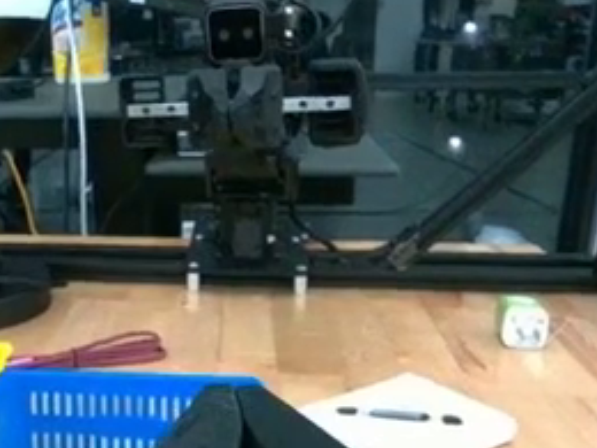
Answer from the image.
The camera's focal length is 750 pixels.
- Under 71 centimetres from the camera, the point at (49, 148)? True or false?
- False.
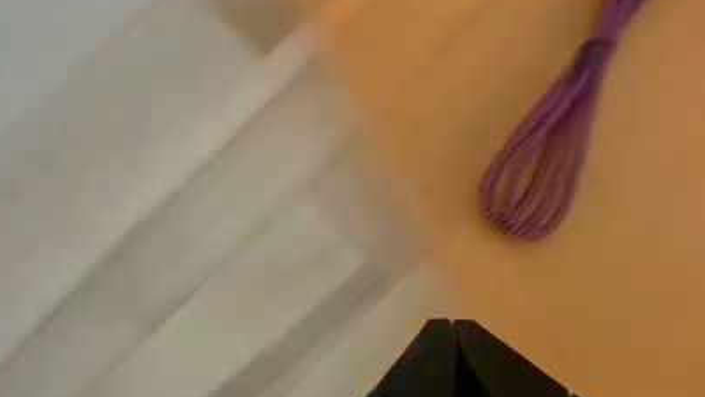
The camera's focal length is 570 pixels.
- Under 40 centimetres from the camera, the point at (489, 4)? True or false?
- True.
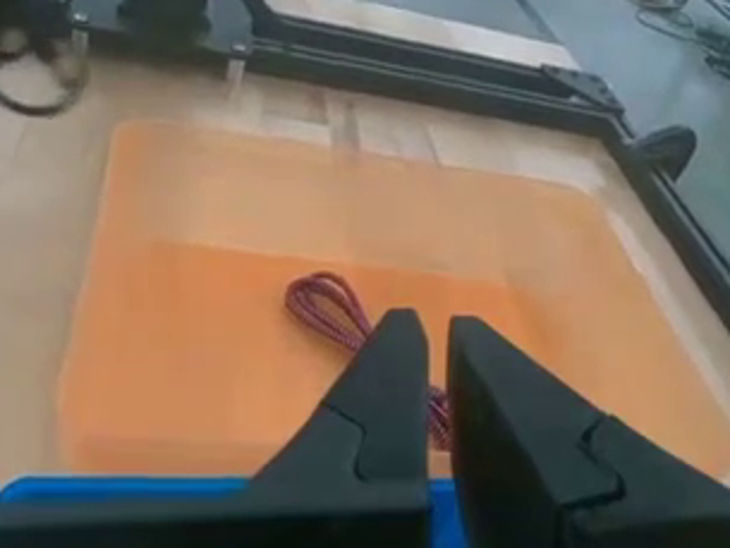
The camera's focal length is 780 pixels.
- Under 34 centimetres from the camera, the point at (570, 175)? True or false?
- False.
